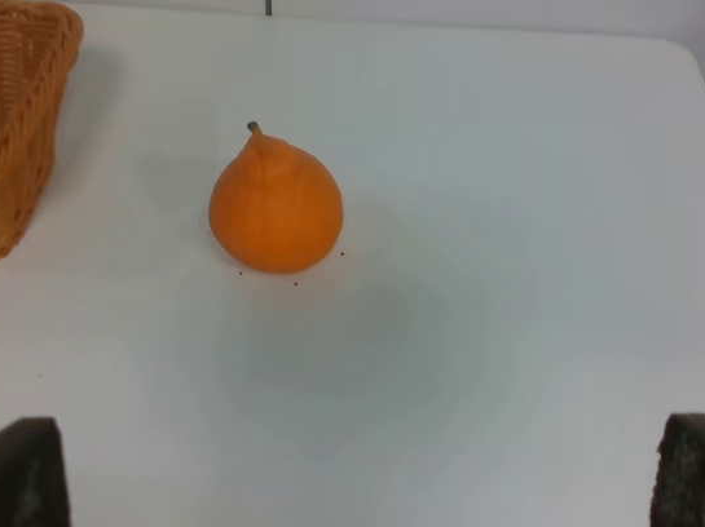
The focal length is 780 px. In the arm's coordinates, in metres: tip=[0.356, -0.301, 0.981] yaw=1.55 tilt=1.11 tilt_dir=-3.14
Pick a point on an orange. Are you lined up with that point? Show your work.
Orange: pixel (277, 206)
Spot straight below the gripper: below the picture
Offset right in the picture: about -0.046 m
Offset up in the picture: about 0.267 m
Picture right, in the arm's axes = (cos(yaw), sin(yaw)) = (cos(1.55), sin(1.55)) = (0.021, 1.000)
Picture up, in the arm's axes = (-sin(yaw), cos(yaw)) = (-1.000, 0.021)
Move = offset right * picture right + offset up * picture up = -0.046 * (0.021, 1.000) + 0.267 * (-1.000, 0.021) = (-0.268, -0.040) m
Target = tip + move = (0.356, -0.301) + (-0.268, -0.040) = (0.088, -0.341) m
Length of the move = sqrt((-0.268)^2 + (-0.040)^2) = 0.271 m
Lined up (within 0.02 m)? 0.271 >= 0.02, so no
